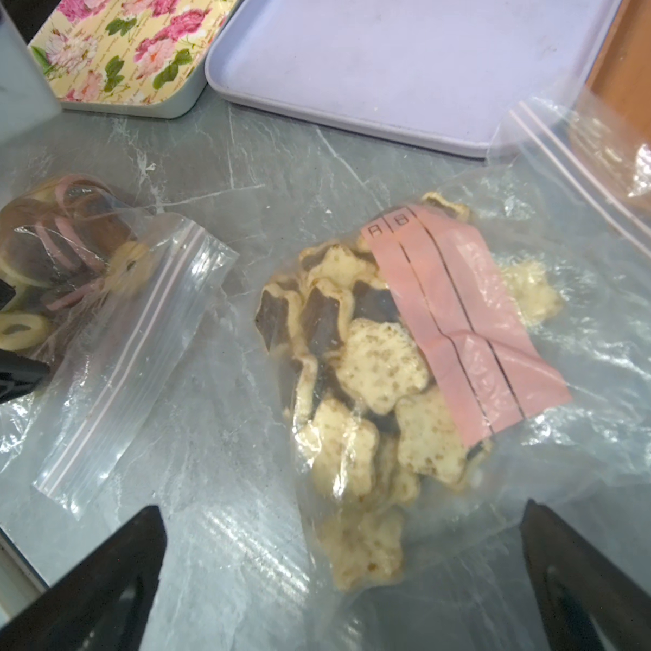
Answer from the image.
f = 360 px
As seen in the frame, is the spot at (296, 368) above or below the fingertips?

Above.

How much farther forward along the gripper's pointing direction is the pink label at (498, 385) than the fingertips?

3.3 centimetres.

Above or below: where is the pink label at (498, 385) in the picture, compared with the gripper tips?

Above.

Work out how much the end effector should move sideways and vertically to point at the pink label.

4.8 centimetres right; 1.8 centimetres up.

